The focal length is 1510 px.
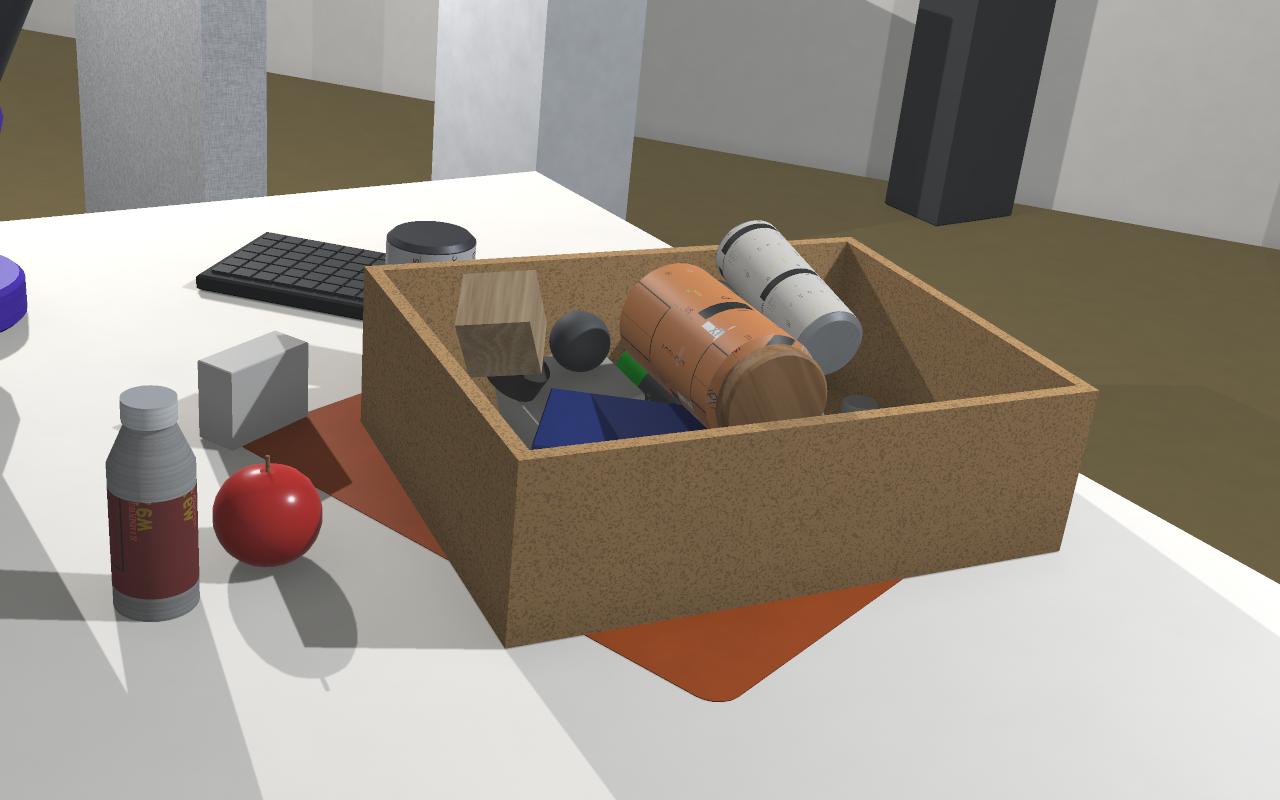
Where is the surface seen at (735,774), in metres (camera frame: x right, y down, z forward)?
(0.049, 0.192, 0.777)

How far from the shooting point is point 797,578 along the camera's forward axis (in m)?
0.932

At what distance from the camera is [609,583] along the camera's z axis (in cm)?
87.0

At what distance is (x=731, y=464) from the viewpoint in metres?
0.871

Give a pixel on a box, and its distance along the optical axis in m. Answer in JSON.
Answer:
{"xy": [252, 389], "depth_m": 1.037}

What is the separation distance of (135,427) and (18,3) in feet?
1.475

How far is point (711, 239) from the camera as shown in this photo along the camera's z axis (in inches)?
146.44

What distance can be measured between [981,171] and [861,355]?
295.9 centimetres

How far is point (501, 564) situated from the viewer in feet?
2.785

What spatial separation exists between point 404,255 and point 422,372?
0.569 ft

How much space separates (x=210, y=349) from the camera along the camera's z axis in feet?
3.902

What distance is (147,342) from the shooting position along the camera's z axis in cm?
119.0

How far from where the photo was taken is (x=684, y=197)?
13.175ft

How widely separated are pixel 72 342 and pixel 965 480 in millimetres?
689

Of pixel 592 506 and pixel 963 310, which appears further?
pixel 963 310

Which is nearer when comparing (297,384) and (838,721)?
(838,721)

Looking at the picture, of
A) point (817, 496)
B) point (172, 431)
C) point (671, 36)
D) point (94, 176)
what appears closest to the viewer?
point (172, 431)

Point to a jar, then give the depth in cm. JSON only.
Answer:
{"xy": [718, 351], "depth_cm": 91.3}

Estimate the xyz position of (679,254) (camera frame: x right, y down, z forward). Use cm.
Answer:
(3.0, -11.0, 114.3)
